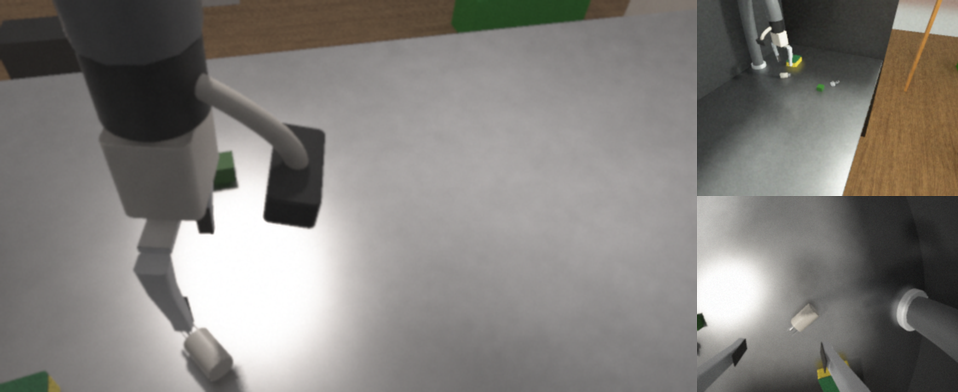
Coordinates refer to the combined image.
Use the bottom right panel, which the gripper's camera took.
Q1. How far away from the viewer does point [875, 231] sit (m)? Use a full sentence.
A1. Point [875, 231] lies at roughly 0.231 m from the camera.

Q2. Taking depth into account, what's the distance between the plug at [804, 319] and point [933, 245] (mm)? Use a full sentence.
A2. The distance from the plug at [804, 319] to point [933, 245] is 289 mm.

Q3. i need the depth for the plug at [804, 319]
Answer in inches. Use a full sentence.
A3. The estimated depth of the plug at [804, 319] from the camera is 8.5 in.

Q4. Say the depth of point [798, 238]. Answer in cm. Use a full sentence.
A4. Point [798, 238] has a depth from the camera of 21.2 cm.

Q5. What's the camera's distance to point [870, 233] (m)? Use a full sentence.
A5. Relative to the camera, point [870, 233] sits at a depth of 0.230 m.

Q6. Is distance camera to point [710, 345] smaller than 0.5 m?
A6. Yes.

